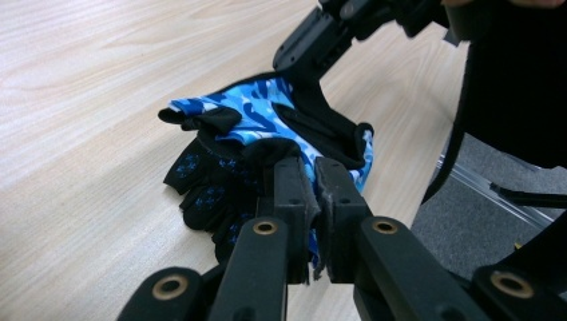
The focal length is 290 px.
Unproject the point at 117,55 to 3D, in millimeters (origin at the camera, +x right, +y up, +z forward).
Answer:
(-128, 81, 222)

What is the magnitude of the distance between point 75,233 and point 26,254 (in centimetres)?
2.0

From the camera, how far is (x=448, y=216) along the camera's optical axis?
1.13m

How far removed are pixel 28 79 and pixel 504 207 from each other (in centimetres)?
153.6

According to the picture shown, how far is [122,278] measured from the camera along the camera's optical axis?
13.6cm

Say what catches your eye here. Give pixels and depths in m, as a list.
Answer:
- glove [268, 126]: 0.112 m

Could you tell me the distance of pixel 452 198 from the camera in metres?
1.19

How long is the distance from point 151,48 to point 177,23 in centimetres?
4.6

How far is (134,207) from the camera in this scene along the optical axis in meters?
0.16

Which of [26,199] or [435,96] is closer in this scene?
[26,199]

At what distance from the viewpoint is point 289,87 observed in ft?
0.53

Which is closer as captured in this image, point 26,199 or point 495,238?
point 26,199

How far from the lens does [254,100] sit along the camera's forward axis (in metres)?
0.12

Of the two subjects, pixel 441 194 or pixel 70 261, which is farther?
pixel 441 194

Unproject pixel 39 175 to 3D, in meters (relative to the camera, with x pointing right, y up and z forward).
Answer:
(-0.132, -0.008, 0.155)

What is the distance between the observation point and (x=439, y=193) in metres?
1.19

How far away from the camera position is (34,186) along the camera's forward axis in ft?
0.49

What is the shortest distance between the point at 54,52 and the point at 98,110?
0.220 feet
